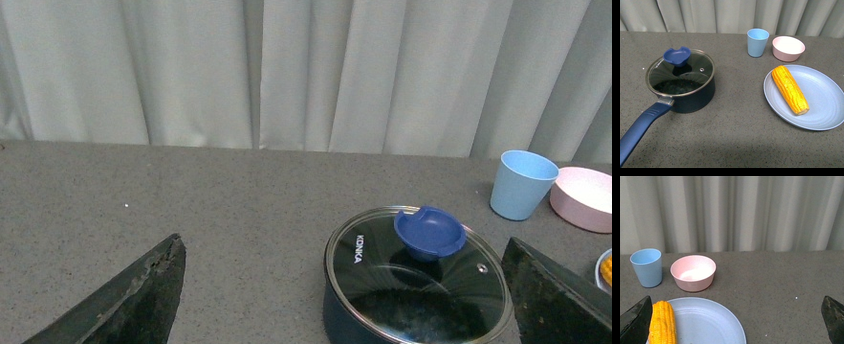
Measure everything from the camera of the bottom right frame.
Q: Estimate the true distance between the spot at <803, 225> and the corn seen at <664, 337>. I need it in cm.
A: Looks like 58 centimetres.
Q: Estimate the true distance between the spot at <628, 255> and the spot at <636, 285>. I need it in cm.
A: Looks like 18 centimetres.
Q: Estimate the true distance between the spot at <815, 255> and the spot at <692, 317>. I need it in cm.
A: Looks like 47 centimetres.
